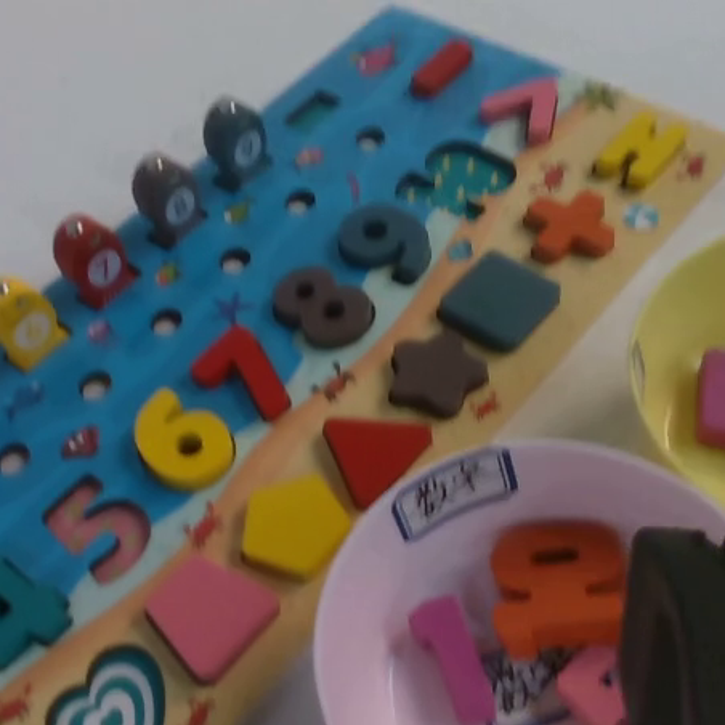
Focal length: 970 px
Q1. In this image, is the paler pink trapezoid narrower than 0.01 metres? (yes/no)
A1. No.

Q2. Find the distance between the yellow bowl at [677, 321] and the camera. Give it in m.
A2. 0.312 metres.

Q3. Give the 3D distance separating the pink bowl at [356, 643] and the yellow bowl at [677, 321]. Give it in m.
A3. 0.145 metres.

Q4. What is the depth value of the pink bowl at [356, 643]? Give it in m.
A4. 0.265 metres.

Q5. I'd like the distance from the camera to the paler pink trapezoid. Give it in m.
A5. 0.293 metres.

